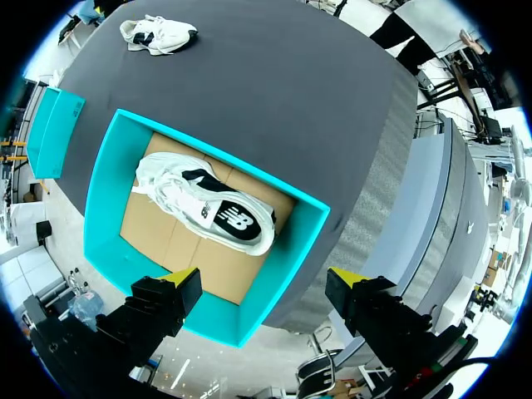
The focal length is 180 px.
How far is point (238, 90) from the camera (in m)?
0.32
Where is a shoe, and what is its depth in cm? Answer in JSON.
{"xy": [179, 182], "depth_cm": 24.4}
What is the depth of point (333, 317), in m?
0.70
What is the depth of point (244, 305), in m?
0.34
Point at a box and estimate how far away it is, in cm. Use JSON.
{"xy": [217, 319], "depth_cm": 29.5}
